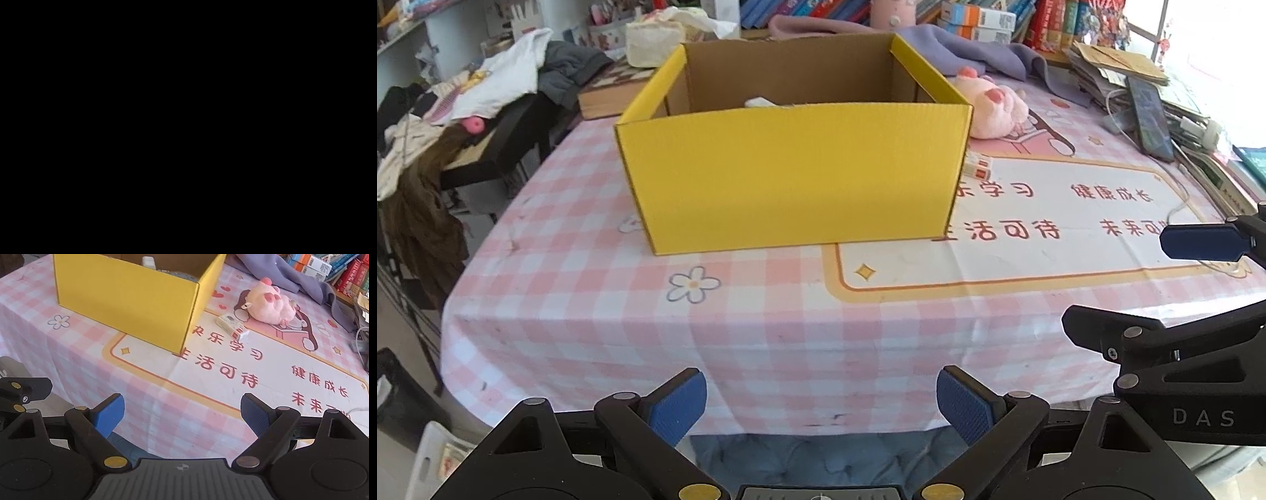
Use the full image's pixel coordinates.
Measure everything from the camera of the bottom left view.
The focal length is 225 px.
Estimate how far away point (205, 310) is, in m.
0.429
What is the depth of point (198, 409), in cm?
26.9
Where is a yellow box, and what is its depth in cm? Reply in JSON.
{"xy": [128, 293], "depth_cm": 28.8}
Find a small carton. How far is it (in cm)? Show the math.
Location: (231, 325)
Endpoints: (220, 316), (244, 336)
Size in the image = √((244 - 220)² + (336 - 316)²) = 31 px
True size ≈ 5.7 cm
Depth = focal length × true size / size in the image = 225 × 5.7 / 31 = 41.4 cm
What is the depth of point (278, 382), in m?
0.328
